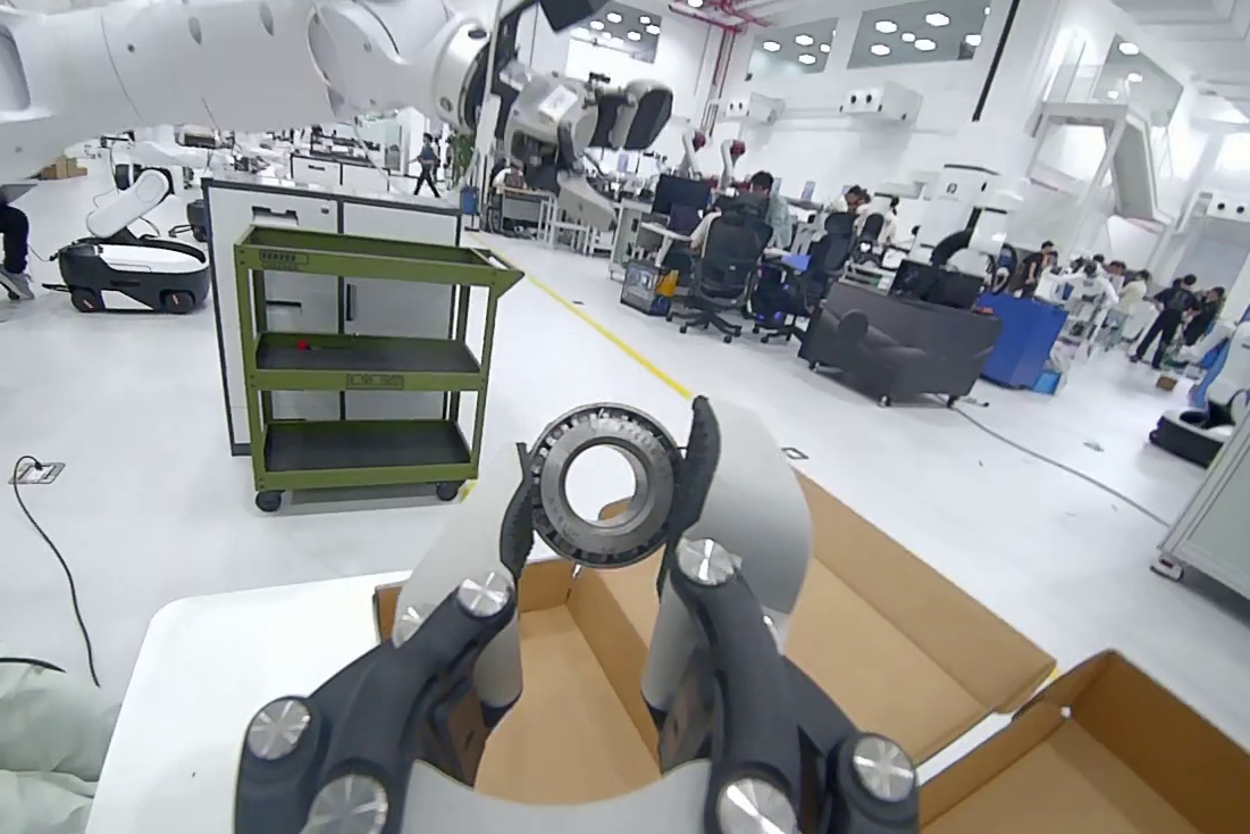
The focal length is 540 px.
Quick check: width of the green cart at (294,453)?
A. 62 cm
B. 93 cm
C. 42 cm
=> A
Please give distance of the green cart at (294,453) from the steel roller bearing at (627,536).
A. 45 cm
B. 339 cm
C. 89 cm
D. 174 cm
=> D
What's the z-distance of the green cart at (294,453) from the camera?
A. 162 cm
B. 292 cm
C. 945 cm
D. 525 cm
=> A
